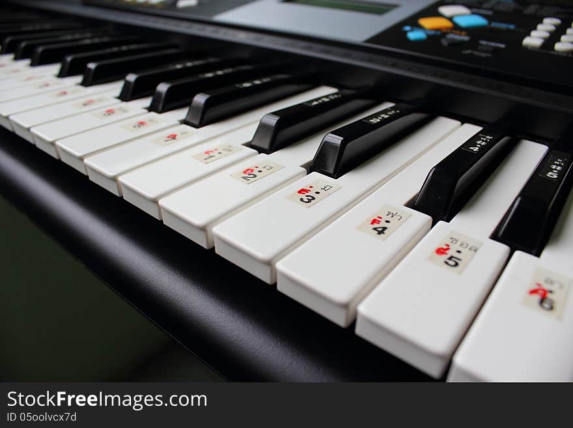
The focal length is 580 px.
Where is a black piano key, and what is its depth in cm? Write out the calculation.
Pixel: (307, 119)
Edges: (251, 142), (368, 96)
Size in pixels = √((368 − 251)² + (142 − 96)²) = 126 px
Actual size ≈ 5.7 cm
Distance = focal length × actual size ÷ size in pixels = 580 × 5.7 ÷ 126 = 26.2 cm
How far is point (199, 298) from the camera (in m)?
0.197
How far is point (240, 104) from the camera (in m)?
0.289
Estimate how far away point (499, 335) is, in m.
0.155
